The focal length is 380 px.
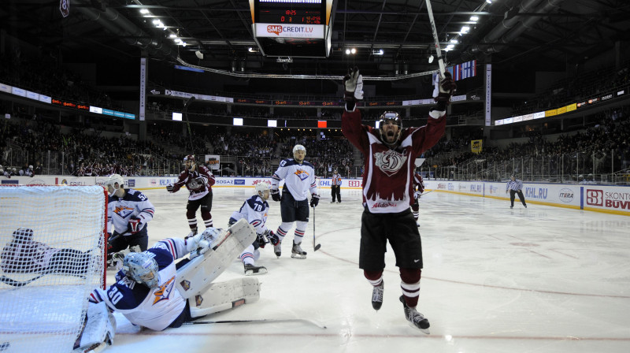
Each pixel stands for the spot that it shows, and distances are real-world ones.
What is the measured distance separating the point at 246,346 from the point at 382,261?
1.17 m

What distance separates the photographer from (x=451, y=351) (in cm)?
257

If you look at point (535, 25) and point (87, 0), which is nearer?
point (87, 0)

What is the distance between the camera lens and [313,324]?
3025 mm

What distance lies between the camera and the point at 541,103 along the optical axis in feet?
94.5

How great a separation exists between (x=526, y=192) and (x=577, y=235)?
34.1 feet

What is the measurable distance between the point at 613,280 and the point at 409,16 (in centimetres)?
2407

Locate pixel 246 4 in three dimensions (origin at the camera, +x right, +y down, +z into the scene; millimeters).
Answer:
(-4255, -10626, 23703)

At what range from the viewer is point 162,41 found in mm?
28031

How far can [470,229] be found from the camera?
336 inches

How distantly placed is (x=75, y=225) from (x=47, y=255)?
11.5 inches

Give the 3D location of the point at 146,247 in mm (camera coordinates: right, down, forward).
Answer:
(-2176, 908, 4945)

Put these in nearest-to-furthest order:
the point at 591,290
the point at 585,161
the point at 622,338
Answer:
the point at 622,338 → the point at 591,290 → the point at 585,161

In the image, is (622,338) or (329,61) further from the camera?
(329,61)

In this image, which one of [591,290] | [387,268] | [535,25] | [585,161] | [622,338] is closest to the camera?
[622,338]

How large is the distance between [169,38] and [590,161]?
81.2 ft

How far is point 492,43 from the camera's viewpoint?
25.1 m

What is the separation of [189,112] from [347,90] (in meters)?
37.2

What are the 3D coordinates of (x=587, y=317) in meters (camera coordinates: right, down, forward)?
(2.27, 1.18, 3.21)

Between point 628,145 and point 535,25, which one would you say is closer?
point 628,145

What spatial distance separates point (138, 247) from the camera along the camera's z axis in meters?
4.57

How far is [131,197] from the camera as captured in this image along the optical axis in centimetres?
468

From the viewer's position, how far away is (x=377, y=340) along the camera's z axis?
273cm
